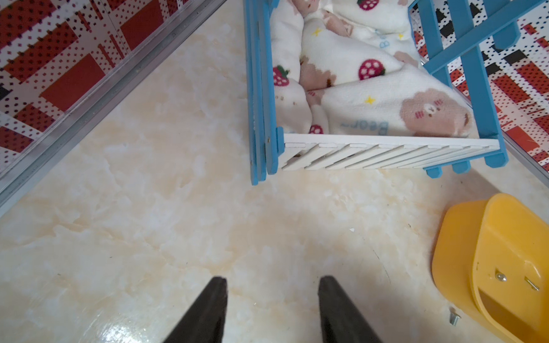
Point 519,180 has a depth from the camera of 42 centimetres.
The image puts point 437,131 at a depth of 24 centimetres.
The range from the camera to point 399,120 is 24 centimetres.
Point 437,131 and point 488,125 sit about 9 centimetres from each other.
Point 68,254 and point 471,288 are 44 centimetres apart.
Point 380,102 sits 25 centimetres from the camera.
